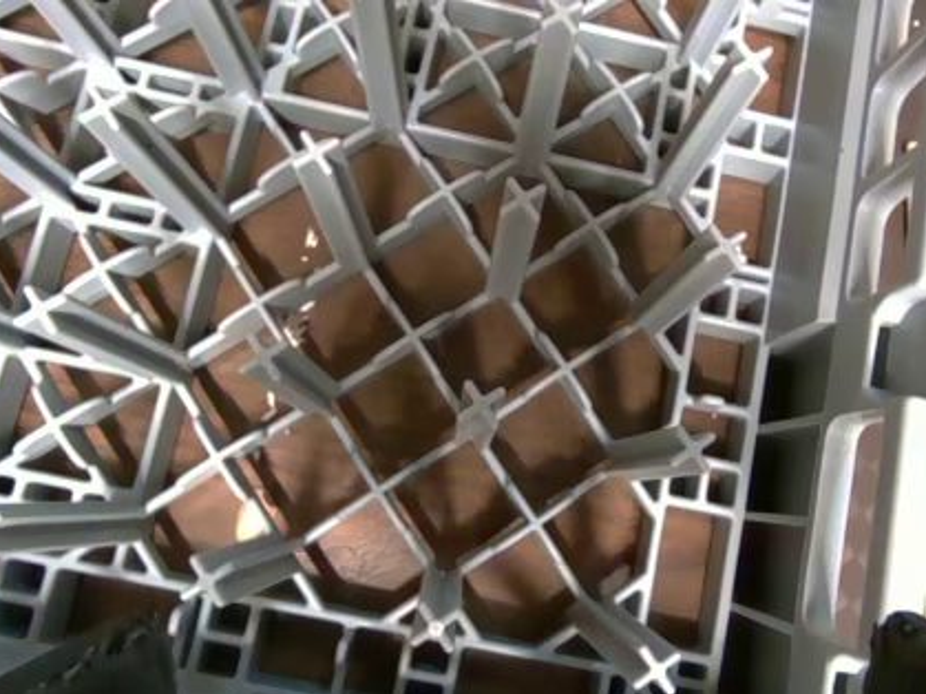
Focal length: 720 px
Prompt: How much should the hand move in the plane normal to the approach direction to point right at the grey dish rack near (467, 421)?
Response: 0.014 m to the left and 0.034 m down

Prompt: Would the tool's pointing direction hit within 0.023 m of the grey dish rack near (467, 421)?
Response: no

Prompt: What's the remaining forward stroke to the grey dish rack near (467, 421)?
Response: 0.131 m

